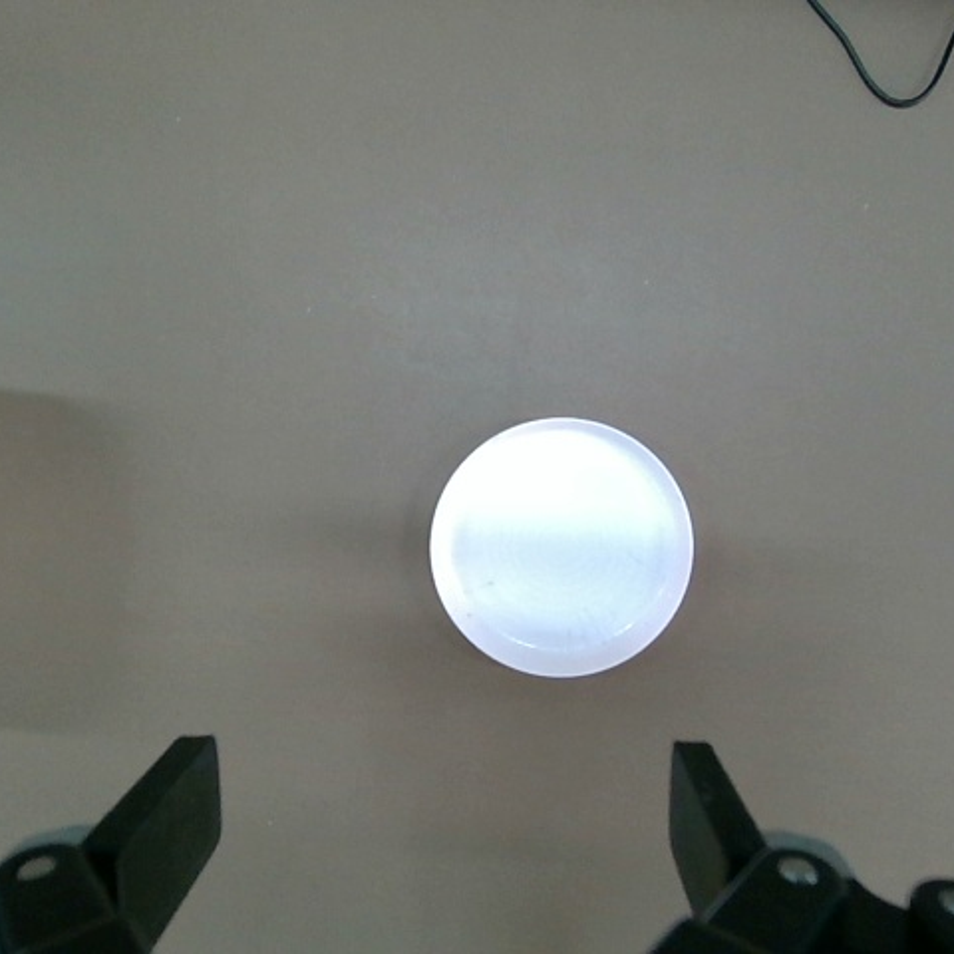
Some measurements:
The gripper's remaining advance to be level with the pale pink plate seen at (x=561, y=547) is 0.387 meters.
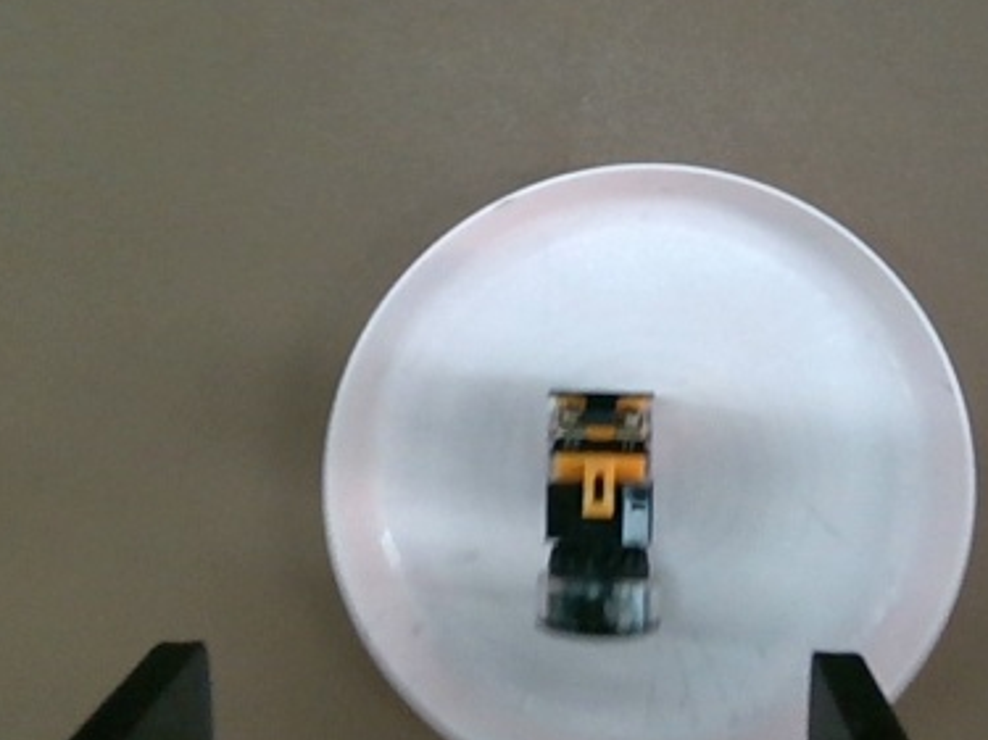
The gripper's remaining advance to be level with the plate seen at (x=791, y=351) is 0.134 meters.
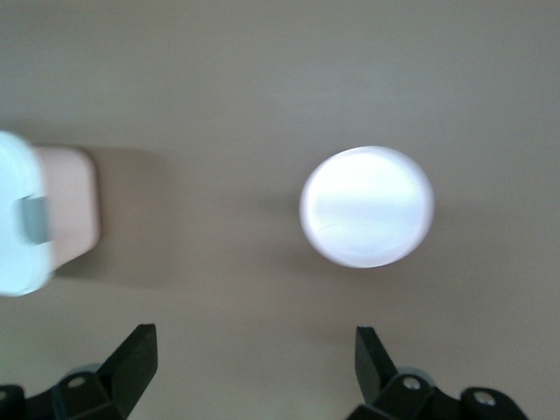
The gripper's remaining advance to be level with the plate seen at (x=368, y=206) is 0.359 meters.
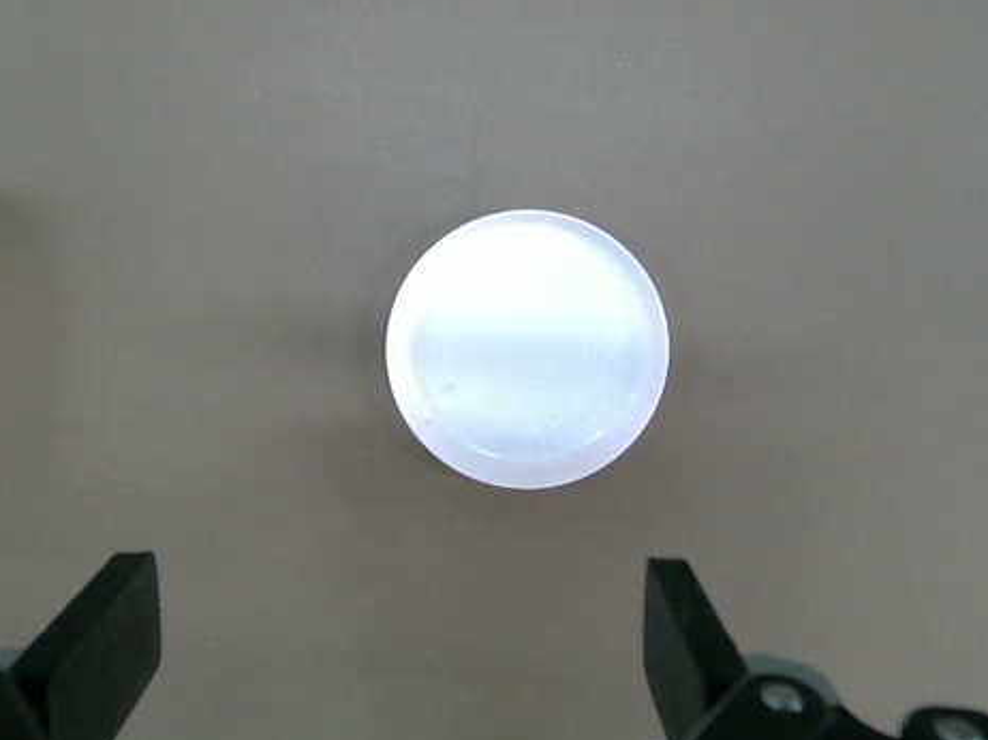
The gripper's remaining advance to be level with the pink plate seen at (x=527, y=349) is 0.386 meters.
